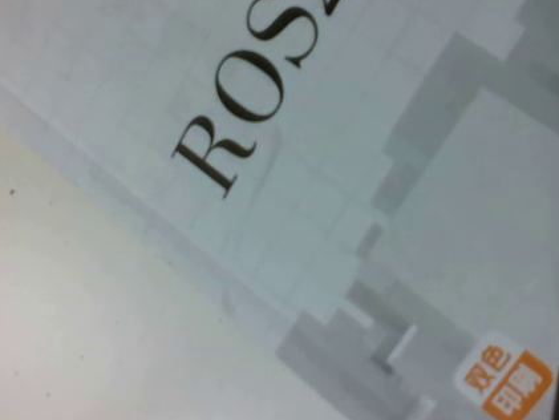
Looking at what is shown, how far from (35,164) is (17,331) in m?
0.049

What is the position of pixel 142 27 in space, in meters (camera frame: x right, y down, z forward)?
(-0.030, -0.040, 0.177)

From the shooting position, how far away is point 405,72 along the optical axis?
15.1 centimetres

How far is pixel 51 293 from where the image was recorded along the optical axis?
0.227m

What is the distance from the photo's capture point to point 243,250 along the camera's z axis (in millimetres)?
171

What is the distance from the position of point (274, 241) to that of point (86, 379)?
87 mm

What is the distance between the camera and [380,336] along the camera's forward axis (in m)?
0.159

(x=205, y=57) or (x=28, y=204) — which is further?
(x=28, y=204)

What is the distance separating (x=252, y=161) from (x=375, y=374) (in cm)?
5.0

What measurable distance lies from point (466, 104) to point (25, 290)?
0.466 feet

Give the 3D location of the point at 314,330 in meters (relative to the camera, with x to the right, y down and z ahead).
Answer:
(0.007, 0.025, 0.165)

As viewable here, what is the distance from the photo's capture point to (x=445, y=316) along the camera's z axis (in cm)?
15.2

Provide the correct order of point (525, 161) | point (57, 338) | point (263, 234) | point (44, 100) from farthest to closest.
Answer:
point (57, 338)
point (44, 100)
point (263, 234)
point (525, 161)

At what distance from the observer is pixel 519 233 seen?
0.145 m

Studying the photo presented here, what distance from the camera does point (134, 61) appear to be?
179 millimetres

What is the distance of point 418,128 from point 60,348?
0.128 meters

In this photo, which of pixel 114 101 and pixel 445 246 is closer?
pixel 445 246

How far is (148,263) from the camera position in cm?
21.4

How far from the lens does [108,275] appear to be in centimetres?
21.9

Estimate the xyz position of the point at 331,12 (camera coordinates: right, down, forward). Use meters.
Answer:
(0.010, -0.038, 0.157)

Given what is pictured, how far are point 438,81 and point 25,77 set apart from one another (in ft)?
0.329

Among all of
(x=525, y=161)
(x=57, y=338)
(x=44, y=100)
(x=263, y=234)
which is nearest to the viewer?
(x=525, y=161)
